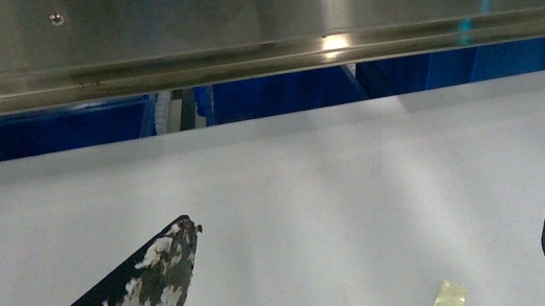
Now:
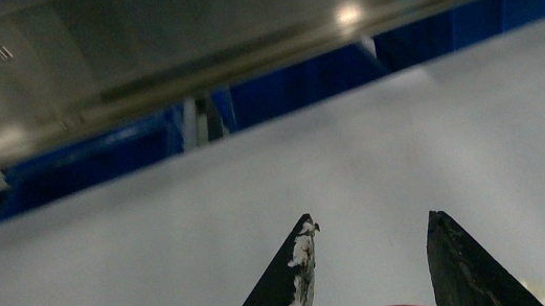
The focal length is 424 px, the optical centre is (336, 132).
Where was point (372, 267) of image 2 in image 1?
[327, 255]
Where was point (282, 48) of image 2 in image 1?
[285, 56]
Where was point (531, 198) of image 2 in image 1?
[467, 221]
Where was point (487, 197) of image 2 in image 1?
[432, 214]
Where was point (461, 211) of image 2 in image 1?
[409, 221]
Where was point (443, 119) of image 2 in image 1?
[407, 144]
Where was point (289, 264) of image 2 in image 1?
on the gripper
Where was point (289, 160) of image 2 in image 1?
[268, 154]
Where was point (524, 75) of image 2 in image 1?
[481, 121]
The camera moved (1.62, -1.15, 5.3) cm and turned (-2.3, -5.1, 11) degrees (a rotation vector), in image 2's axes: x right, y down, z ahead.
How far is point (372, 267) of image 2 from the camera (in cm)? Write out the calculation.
Match in image 1: (327, 255)
Lens distortion: small
With the camera's turn undone = (327, 255) rotated by (2.3, 5.1, -11) degrees = (386, 233)
Shift in y = 233 - 267 = -34 px
Pixels from centre = 233 - 132 = 101 px
Depth = (focal length * move down - pixels from centre * move ahead) / shift = (424 * (-1.15) - 101 * 5.3) / (-34) = (-487.6 - 535.3) / (-34) = -1022.9 / (-34) = 30.1 cm
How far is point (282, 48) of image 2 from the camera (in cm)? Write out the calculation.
Match in image 1: (285, 56)
Lens distortion: small
With the camera's turn undone = (285, 56) rotated by (2.3, 5.1, -11) degrees = (307, 47)
Shift in x = 307 - 282 = 25 px
Pixels from centre = 307 - 336 = -29 px
Depth = (focal length * move right - pixels from centre * move ahead) / shift = (424 * 1.62 - (-29) * 5.3) / 25 = (686.88 - (-153.7)) / 25 = 840.58 / 25 = 33.6 cm
